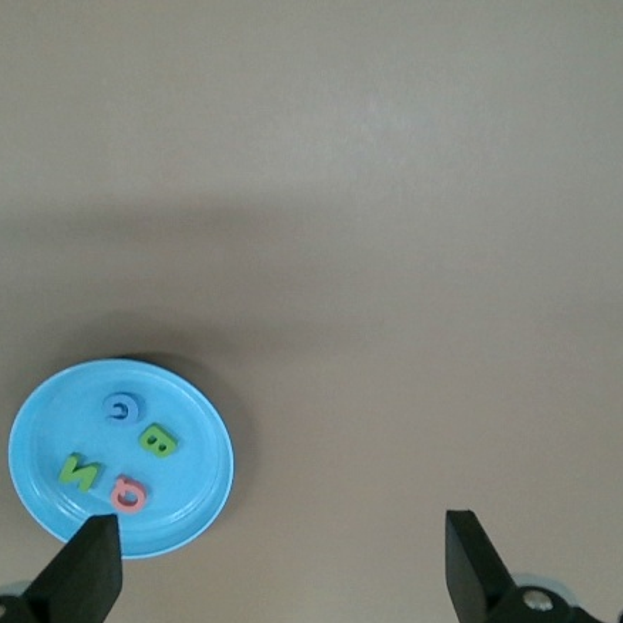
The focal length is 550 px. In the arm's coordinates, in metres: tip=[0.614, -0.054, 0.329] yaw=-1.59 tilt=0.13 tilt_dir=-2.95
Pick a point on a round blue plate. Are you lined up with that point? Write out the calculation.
Round blue plate: at (114, 435)
Where the gripper would land: (292, 298)
Offset right in the image ≈ -0.166 m
Offset up in the image ≈ -0.126 m
Image right, in the arm's axes = (cos(yaw), sin(yaw)) = (cos(-1.59), sin(-1.59)) = (-0.019, -1.000)
Image up, in the arm's axes = (-sin(yaw), cos(yaw)) = (1.000, -0.019)
Move = offset right × image right + offset up × image up = -0.166 × (-0.019, -1.000) + (-0.126) × (1.000, -0.019) = (-0.123, 0.168) m
Target = tip + move = (0.614, -0.054) + (-0.123, 0.168) = (0.491, 0.114) m
Length of the move = √((-0.123)² + 0.168²) = 0.208 m
Lined up (within 0.02 m)? 0.208 ≥ 0.02, so no
